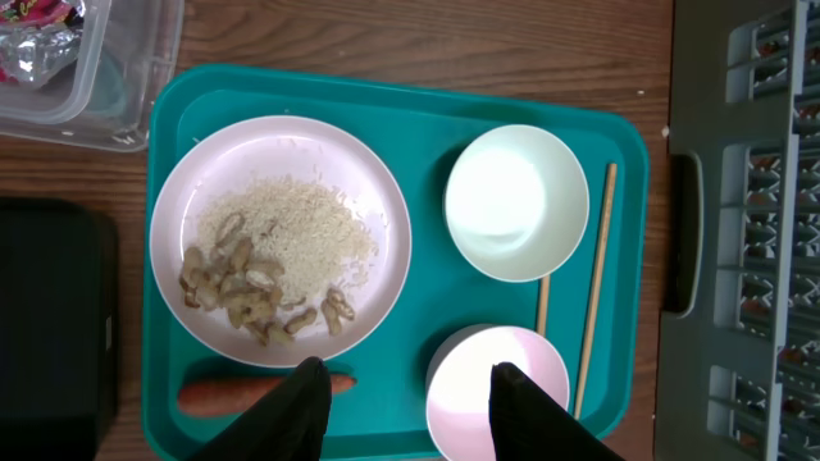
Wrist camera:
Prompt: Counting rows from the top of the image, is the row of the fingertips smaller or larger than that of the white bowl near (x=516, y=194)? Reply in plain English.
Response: The row number is larger for the fingertips.

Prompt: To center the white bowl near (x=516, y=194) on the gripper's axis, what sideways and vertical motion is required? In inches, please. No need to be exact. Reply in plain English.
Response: To center the white bowl near (x=516, y=194) on the tool axis, the gripper moves 4 inches to the right and 2 inches down.

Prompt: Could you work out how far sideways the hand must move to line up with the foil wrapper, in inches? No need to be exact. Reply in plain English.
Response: My estimate is 9 inches to the left.

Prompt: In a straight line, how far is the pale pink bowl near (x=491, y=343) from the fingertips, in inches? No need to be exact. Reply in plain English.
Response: 11 inches, roughly.

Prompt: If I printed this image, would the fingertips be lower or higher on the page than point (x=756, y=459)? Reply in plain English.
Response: The fingertips are higher in the image.

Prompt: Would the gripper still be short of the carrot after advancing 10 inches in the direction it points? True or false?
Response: False.

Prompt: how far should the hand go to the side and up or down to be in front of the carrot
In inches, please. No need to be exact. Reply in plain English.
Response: Just 6 inches to the left and 6 inches down.

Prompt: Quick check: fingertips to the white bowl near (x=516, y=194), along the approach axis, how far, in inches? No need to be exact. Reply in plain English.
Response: Roughly 11 inches ahead of the tips.

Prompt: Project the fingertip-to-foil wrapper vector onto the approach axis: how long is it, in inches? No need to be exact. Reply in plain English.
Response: 9 inches from the fingertips.

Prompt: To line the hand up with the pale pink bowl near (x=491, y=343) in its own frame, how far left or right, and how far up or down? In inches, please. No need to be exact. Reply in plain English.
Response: In the gripper frame, pointing the fingers straight at the pale pink bowl near (x=491, y=343) calls for a shift of 3 inches to the right and 7 inches down.

